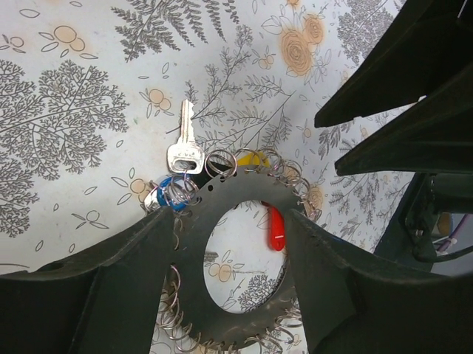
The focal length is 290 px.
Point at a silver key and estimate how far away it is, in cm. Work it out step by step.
Location: (185, 151)
Edge pixels: (185, 99), (185, 172)
Span in pixels = 172 - 99 = 73 px
Physical span ≈ 5.1 cm
Depth = focal length × physical span / span in pixels = 290 × 5.1 / 73 = 20.3 cm
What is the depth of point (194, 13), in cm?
21.2
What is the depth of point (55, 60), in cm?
15.9
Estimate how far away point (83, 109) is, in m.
0.17
